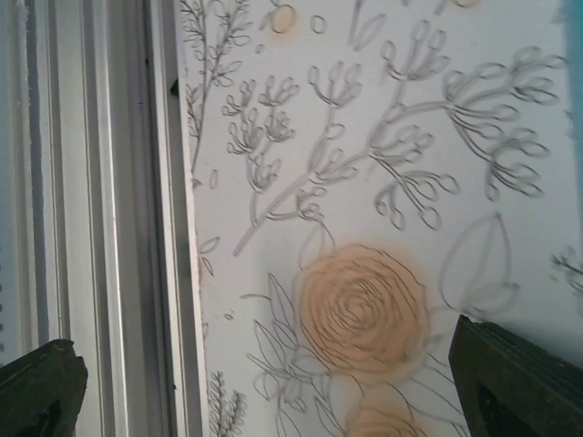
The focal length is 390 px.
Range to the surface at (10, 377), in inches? 3in
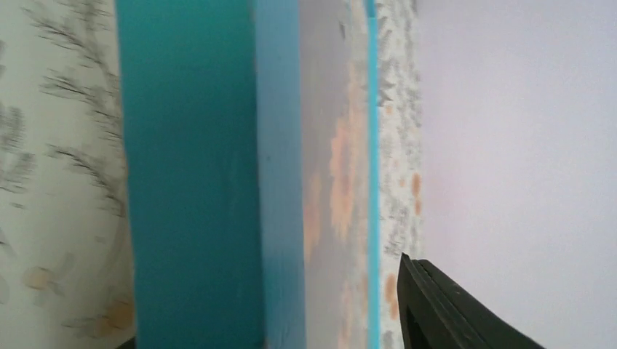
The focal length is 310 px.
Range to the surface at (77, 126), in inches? 5in
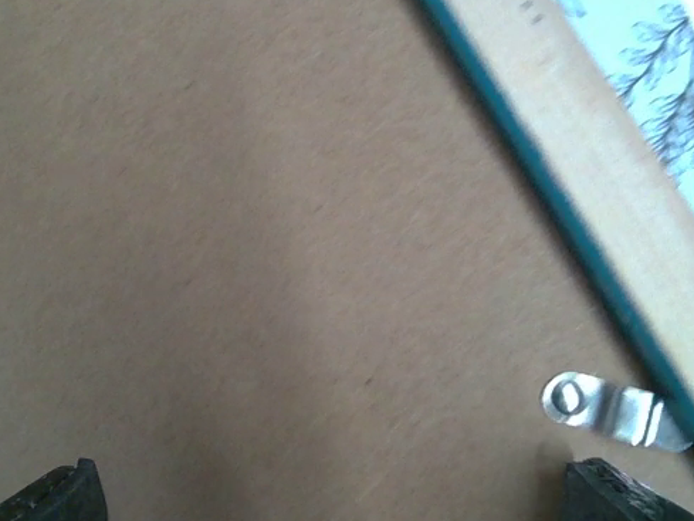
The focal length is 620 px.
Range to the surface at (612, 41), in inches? 5in
